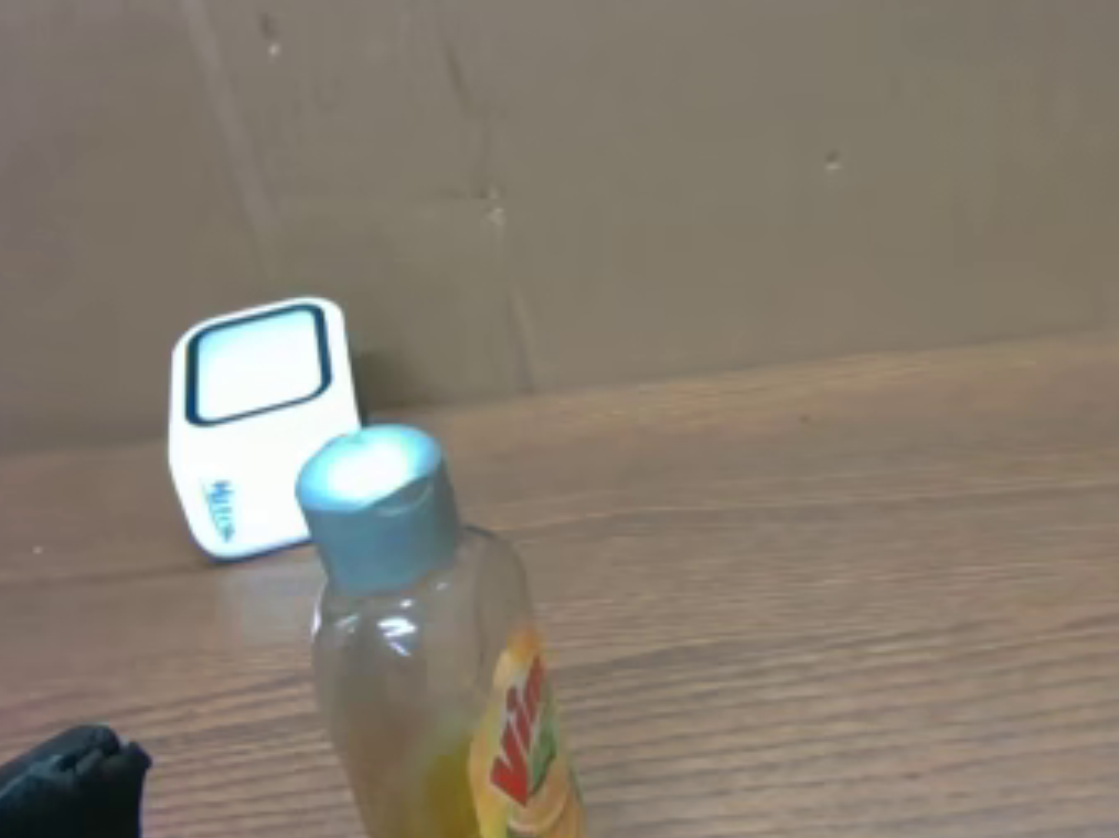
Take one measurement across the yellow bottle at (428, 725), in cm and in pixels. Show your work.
Physical span ≈ 4.7 cm
Edges: (340, 752), (546, 691)
Apparent span = √((546 − 340)² + (752 − 691)²) = 215 px
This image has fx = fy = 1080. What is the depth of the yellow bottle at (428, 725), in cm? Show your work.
Distance = focal length × physical span ÷ apparent span = 1080 × 4.7 ÷ 215 = 23.6 cm
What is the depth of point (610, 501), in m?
0.524
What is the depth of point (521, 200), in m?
0.615
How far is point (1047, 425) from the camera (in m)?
0.526
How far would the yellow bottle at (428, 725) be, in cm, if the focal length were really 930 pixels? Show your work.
Distance = focal length × physical span ÷ apparent span = 930 × 4.7 ÷ 215 = 20.3 cm
